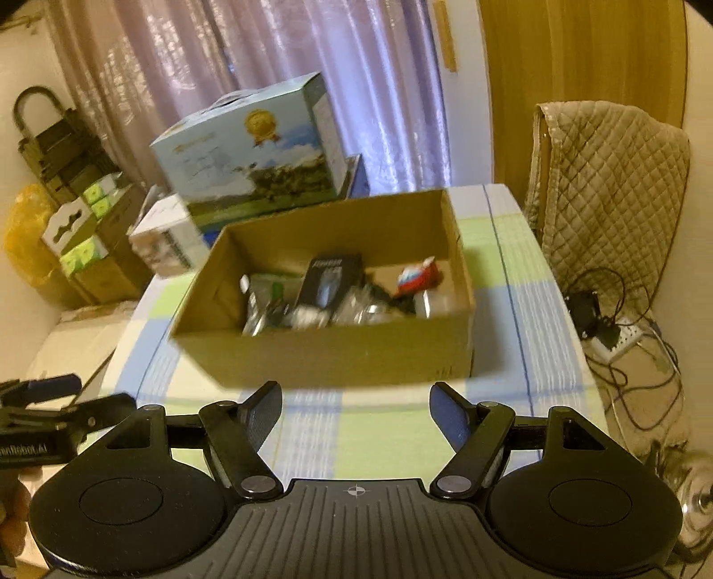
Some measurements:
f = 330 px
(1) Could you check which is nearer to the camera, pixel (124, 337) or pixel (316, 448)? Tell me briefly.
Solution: Pixel (316, 448) is nearer the lens.
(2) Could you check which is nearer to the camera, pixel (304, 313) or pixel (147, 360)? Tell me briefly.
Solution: Pixel (304, 313) is nearer the lens.
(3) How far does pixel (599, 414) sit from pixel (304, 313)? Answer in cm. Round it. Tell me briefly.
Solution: Approximately 38 centimetres.
